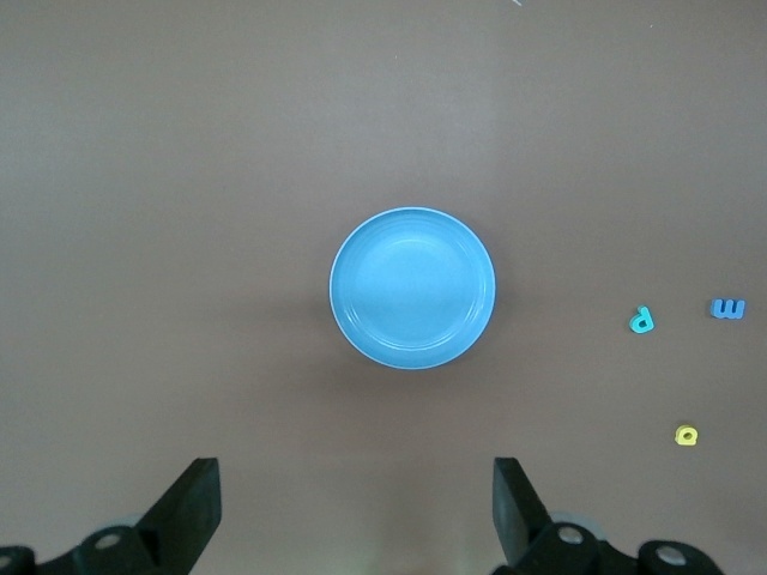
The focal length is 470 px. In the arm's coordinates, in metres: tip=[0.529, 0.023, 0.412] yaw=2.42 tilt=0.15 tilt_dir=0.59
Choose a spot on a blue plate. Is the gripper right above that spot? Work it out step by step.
Blue plate: at (411, 274)
Going straight down, the gripper lands at: (391, 266)
Error right in the picture: about 0.025 m
Error up in the picture: about -0.012 m
Picture right, in the arm's axes = (cos(yaw), sin(yaw)) = (cos(2.42), sin(2.42)) = (-0.751, 0.661)
Picture up, in the arm's axes = (-sin(yaw), cos(yaw)) = (-0.661, -0.751)
Move = error right * picture right + error up * picture up = 0.025 * (-0.751, 0.661) + (-0.012) * (-0.661, -0.751) = (-0.011, 0.026) m
Target = tip + move = (0.529, 0.023) + (-0.011, 0.026) = (0.518, 0.049) m
Length of the move = sqrt((-0.011)^2 + 0.026^2) = 0.028 m
Lined up (within 0.02 m)? 0.028 >= 0.02, so no
